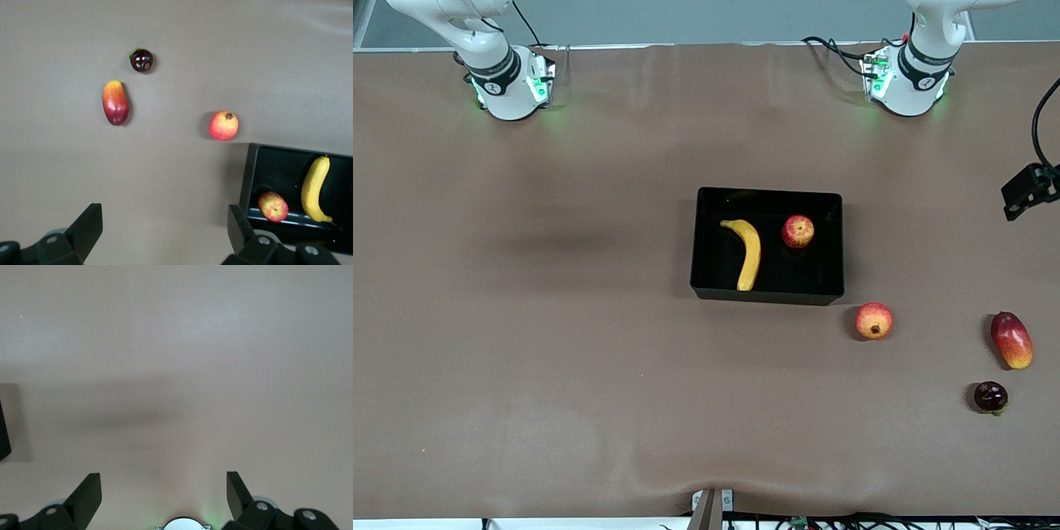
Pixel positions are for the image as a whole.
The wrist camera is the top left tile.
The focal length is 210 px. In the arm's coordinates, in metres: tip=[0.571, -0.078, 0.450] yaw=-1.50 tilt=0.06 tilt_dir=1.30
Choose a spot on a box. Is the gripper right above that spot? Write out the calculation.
Box: at (250, 176)
Spot straight below the gripper: (184, 146)
Error right in the picture ~ 0.169 m
Error up in the picture ~ -0.074 m
Picture right, in the arm's axes = (cos(yaw), sin(yaw)) = (cos(-1.50), sin(-1.50)) = (0.071, -0.997)
Picture up, in the arm's axes = (-sin(yaw), cos(yaw)) = (0.997, 0.071)
Move = error right * picture right + error up * picture up = 0.169 * (0.071, -0.997) + (-0.074) * (0.997, 0.071) = (-0.062, -0.174) m
New position = tip + move = (0.571, -0.078) + (-0.062, -0.174) = (0.509, -0.252) m
Length of the move = sqrt((-0.062)**2 + (-0.174)**2) = 0.185 m
Lined up (within 0.02 m)? 0.185 >= 0.02, so no
